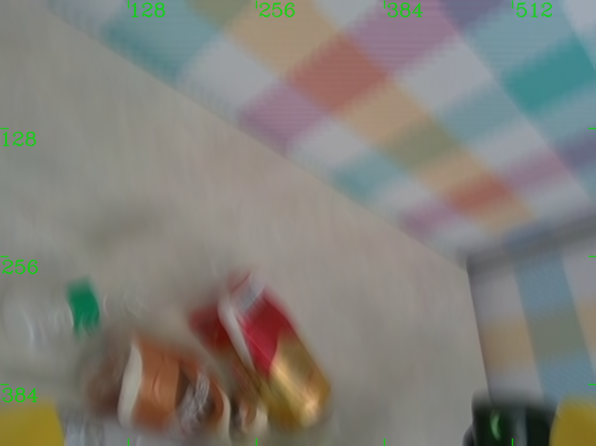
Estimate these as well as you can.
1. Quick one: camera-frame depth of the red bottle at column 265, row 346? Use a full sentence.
Looking through the camera, the red bottle at column 265, row 346 is about 41.4 cm away.
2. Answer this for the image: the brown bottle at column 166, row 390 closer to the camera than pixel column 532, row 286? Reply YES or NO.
YES
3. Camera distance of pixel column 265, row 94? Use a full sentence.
Pixel column 265, row 94 has a depth from the camera of 58.2 cm.
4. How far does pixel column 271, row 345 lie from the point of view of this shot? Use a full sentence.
Pixel column 271, row 345 has a depth from the camera of 41.8 cm.
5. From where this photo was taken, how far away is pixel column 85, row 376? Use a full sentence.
The range from the camera to pixel column 85, row 376 is 34.2 cm.
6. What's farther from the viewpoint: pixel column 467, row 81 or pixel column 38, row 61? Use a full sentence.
Of pixel column 467, row 81 and pixel column 38, row 61, the one with the larger depth is pixel column 467, row 81.
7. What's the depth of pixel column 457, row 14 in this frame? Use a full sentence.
The distance between the camera and pixel column 457, row 14 comes out to 49.3 cm.
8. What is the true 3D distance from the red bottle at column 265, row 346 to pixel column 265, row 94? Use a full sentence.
The real-world distance between the red bottle at column 265, row 346 and pixel column 265, row 94 is approximately 30.6 cm.
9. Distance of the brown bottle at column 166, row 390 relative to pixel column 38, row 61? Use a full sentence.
Taking depth into account, pixel column 38, row 61 and the brown bottle at column 166, row 390 are 30.2 cm apart.
